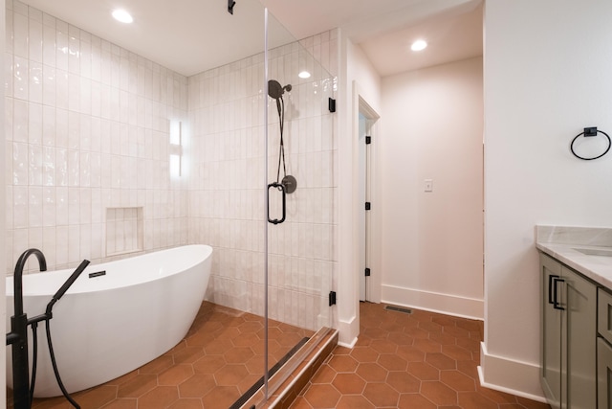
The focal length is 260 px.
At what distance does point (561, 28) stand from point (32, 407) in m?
3.17

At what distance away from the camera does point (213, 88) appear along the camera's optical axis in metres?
2.03

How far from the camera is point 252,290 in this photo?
196 cm

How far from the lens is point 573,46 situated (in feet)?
4.78

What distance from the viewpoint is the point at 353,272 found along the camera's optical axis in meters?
2.17

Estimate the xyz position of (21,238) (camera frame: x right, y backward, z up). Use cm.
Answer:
(-134, -122, -16)

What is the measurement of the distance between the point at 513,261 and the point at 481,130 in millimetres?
1462

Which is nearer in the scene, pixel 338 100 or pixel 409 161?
pixel 338 100

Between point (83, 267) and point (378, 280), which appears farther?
point (378, 280)

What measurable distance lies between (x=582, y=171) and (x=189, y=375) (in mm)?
2546

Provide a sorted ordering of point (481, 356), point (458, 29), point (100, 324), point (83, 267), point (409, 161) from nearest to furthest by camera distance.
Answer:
point (83, 267) → point (100, 324) → point (481, 356) → point (458, 29) → point (409, 161)

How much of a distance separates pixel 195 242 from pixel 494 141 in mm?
2260

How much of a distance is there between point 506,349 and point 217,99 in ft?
8.60

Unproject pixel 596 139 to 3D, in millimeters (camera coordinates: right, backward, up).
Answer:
(1595, -1424, 357)

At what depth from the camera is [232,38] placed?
1989mm

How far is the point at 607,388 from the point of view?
846 mm

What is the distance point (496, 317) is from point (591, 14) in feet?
5.90

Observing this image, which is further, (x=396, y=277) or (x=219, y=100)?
(x=396, y=277)

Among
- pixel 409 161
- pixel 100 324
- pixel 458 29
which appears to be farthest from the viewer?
pixel 409 161

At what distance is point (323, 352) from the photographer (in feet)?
6.14

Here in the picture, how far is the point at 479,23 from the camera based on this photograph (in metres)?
1.99

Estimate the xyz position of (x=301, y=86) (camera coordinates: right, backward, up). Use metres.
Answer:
(-0.03, -1.94, 0.88)

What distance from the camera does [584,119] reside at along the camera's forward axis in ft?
4.74
